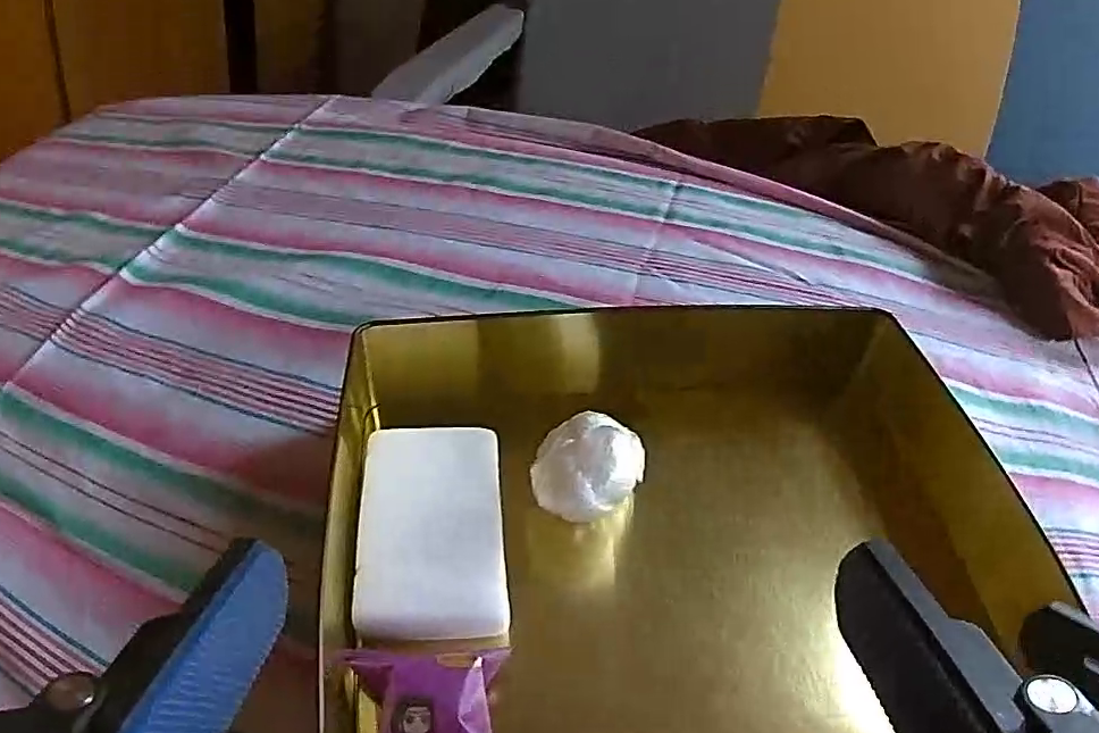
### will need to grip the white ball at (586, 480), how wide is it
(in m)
0.044 meters

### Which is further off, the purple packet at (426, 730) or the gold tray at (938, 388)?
The gold tray

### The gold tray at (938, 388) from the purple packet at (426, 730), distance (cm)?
27.1 centimeters

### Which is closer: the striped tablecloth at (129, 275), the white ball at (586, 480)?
The white ball

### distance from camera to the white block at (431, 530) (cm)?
26.5 centimeters

